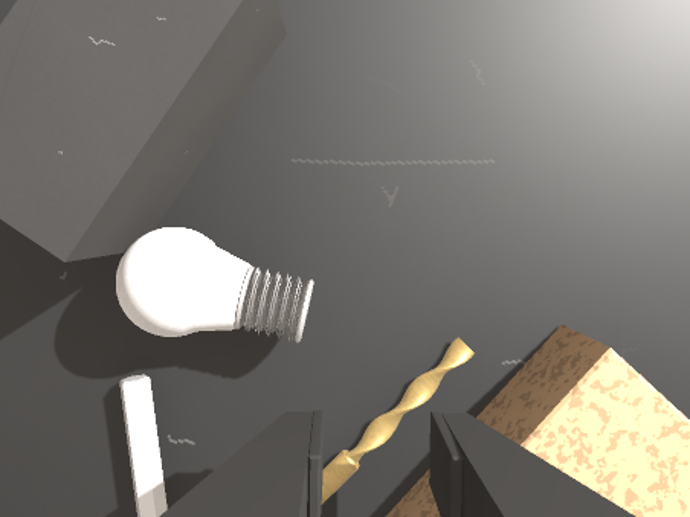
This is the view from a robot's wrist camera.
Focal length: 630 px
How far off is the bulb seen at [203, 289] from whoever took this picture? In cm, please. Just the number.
15.3
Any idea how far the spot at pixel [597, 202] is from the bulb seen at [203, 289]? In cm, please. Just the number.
11.0
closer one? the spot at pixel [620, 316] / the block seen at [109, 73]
block seen at [109, 73]
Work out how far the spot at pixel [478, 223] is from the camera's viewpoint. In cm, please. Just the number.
17.7
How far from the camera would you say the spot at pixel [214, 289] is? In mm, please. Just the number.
153
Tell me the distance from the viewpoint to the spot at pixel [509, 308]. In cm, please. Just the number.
17.8
